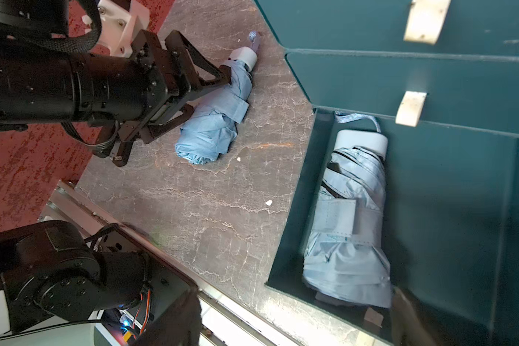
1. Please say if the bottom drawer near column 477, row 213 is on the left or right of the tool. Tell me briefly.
Right for the bottom drawer near column 477, row 213.
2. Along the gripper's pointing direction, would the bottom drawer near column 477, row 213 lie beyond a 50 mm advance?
yes
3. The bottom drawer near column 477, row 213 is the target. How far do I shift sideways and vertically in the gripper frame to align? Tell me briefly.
It's 172 mm right and 55 mm down.
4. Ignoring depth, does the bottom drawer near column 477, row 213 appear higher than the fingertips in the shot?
Yes.
